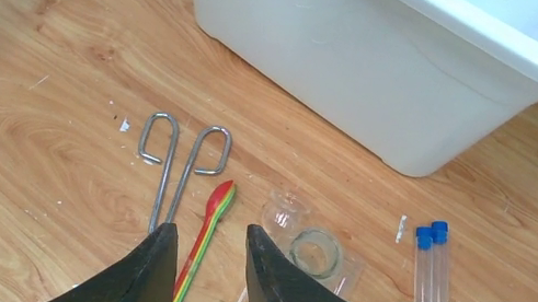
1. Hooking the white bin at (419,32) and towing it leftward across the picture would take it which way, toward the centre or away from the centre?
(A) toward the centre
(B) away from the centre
A
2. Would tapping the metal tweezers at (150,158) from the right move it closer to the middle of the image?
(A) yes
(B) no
B
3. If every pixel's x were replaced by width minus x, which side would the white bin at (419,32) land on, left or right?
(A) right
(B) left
B
